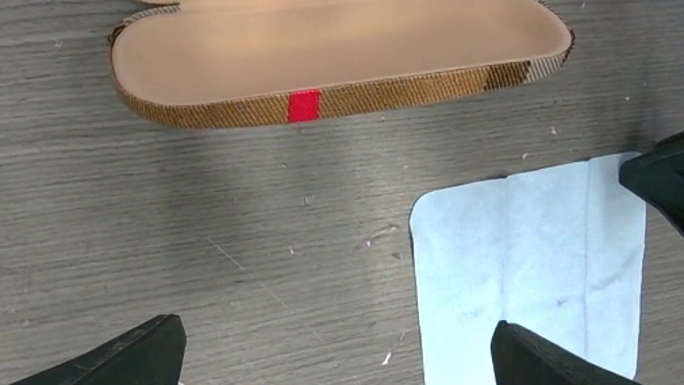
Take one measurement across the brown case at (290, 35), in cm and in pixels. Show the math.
Real span ≈ 15.8 cm
Opposite edges: (111, 35), (572, 35)
Span in the image = 572 − 111 = 461 px
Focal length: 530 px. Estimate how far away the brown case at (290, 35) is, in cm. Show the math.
Distance from the camera = focal length × real span / span in the image = 530 × 15.8 / 461 = 18.2 cm
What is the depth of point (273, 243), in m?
0.221
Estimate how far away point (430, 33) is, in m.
0.199
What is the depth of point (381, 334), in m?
0.249
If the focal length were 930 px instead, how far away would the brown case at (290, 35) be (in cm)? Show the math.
Distance from the camera = focal length × real span / span in the image = 930 × 15.8 / 461 = 31.9 cm
